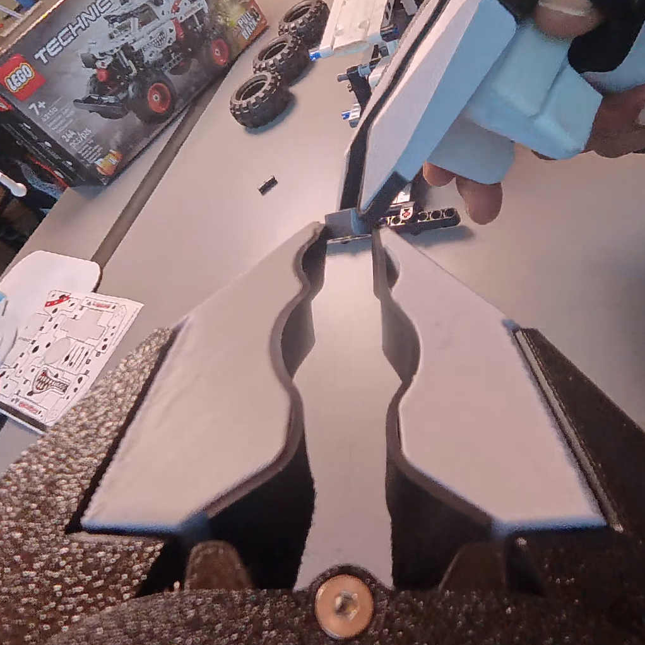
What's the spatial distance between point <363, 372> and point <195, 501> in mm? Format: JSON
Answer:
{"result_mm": 192}
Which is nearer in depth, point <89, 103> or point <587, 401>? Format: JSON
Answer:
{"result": "point <587, 401>"}
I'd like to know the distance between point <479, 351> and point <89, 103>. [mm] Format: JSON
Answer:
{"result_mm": 533}
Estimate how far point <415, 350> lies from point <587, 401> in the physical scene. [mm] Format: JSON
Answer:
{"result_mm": 32}
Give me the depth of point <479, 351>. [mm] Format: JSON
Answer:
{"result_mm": 90}
